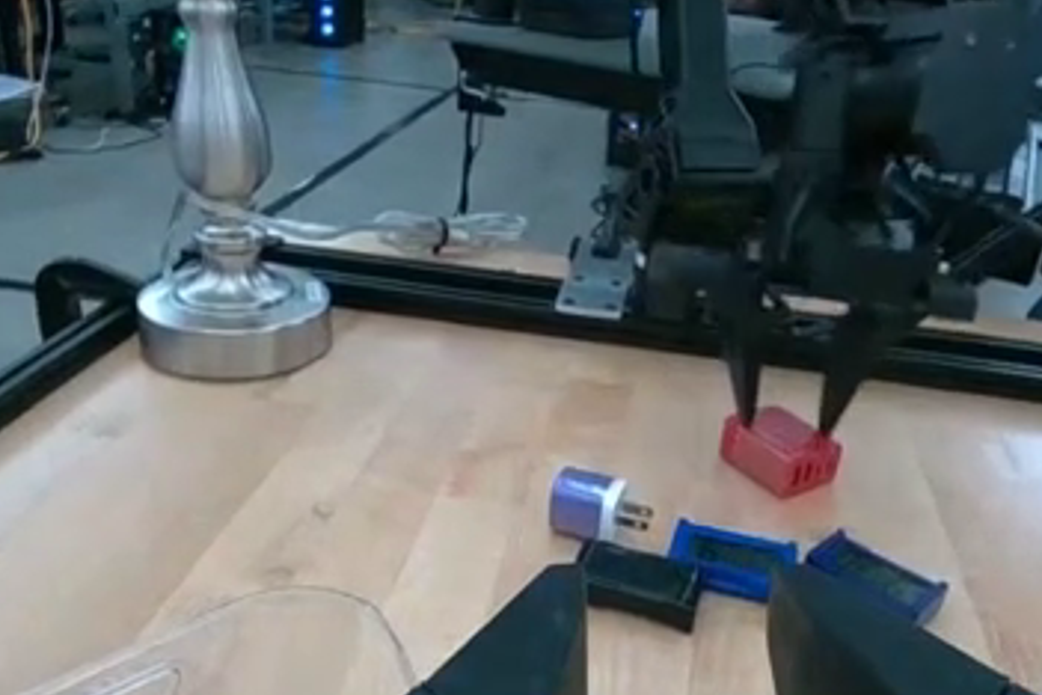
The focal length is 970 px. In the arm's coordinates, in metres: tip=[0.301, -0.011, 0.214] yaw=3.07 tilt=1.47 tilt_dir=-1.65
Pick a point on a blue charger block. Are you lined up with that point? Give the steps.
Blue charger block: pixel (737, 556)
Going straight down, the gripper lands: below the image
Error right in the image ≈ 0.085 m
Error up in the image ≈ 0.312 m
Image right, in the arm's axes = (cos(yaw), sin(yaw)) = (cos(3.07), sin(3.07)) = (-0.997, 0.072)
Image up, in the arm's axes = (-sin(yaw), cos(yaw)) = (-0.072, -0.997)
Move = error right × image right + error up × image up = 0.085 × (-0.997, 0.072) + 0.312 × (-0.072, -0.997) = (-0.107, -0.305) m
Goal = tip + move = (0.301, -0.011) + (-0.107, -0.305) = (0.194, -0.316) m
Length of the move = √((-0.107)² + (-0.305)²) = 0.323 m
Lined up (within 0.02 m)? 0.323 ≥ 0.02, so no
